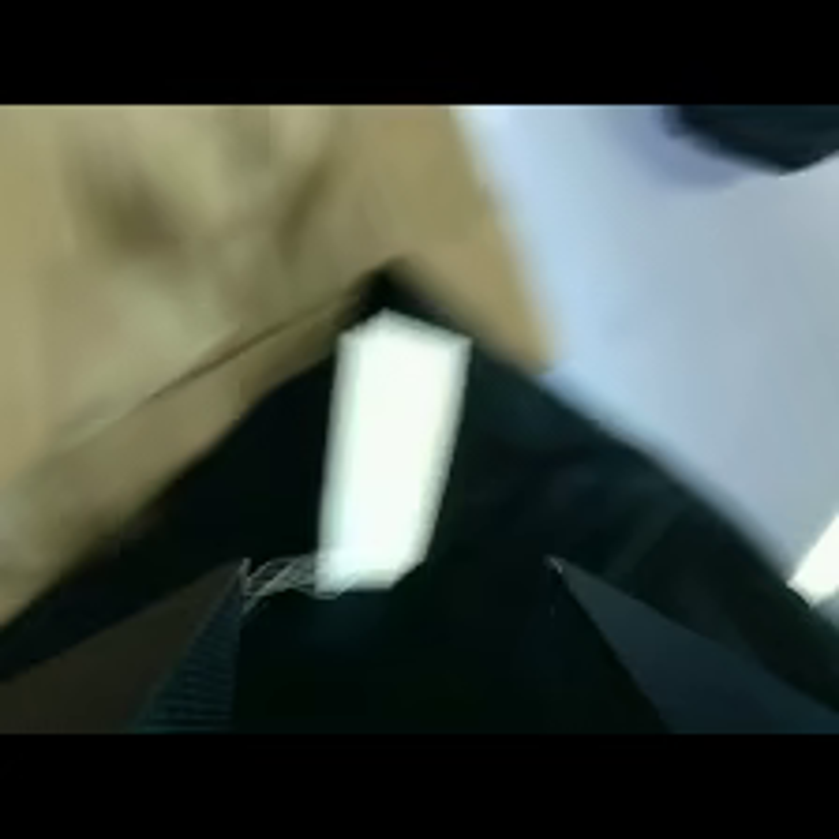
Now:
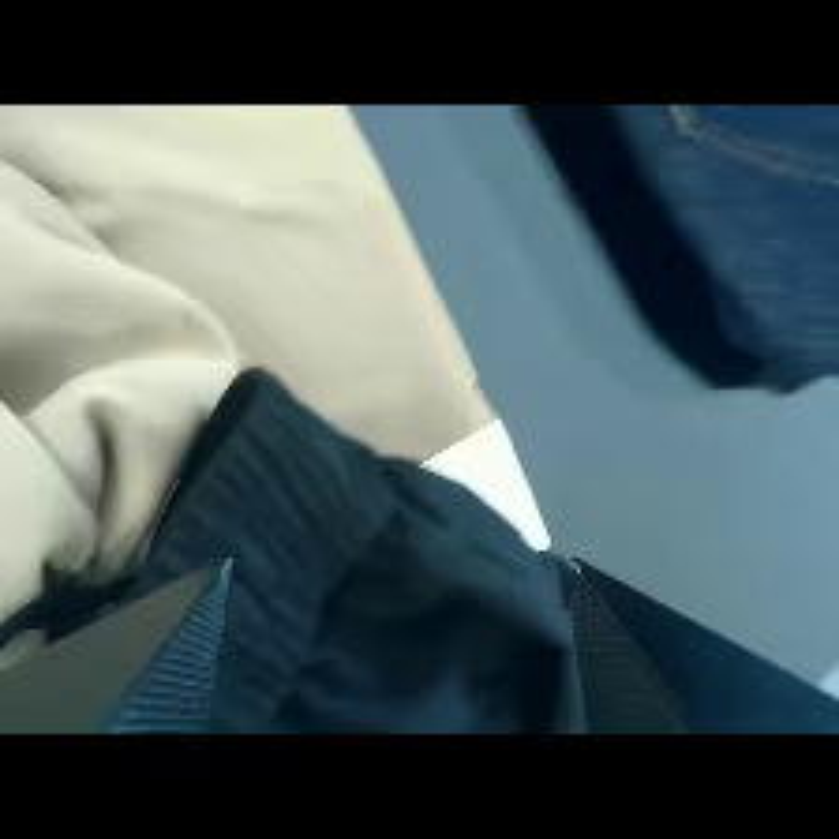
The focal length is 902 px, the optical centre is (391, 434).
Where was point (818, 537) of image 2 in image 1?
[747, 289]
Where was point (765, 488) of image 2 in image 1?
[711, 245]
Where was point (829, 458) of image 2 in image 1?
[760, 227]
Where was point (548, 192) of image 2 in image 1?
out of view
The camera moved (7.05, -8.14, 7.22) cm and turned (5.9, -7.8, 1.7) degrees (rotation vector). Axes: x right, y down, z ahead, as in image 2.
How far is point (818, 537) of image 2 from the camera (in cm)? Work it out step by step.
Match in image 1: (747, 289)
Lens distortion: small
With the camera's turn undone = (747, 289) rotated by (-5.9, 7.8, -1.7) degrees = (889, 364)
Shift in y = 364 - 537 = -173 px
Pixels from centre = 364 - 434 = -70 px
Depth = (focal length * move down - pixels from centre * move ahead) / shift = (902 * (-8.14) - (-70) * 7.22) / (-173) = (-7342.28 - (-505.4)) / (-173) = -6836.88 / (-173) = 39.5 cm
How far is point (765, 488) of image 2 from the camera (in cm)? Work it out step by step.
Match in image 1: (711, 245)
Lens distortion: small
With the camera's turn undone = (711, 245) rotated by (-5.9, 7.8, -1.7) degrees = (845, 320)
Shift in y = 320 - 488 = -168 px
Pixels from centre = 320 - 434 = -114 px
Depth = (focal length * move down - pixels from centre * move ahead) / shift = (902 * (-8.14) - (-114) * 7.22) / (-168) = (-7342.28 - (-823.08)) / (-168) = -6519.2 / (-168) = 38.8 cm
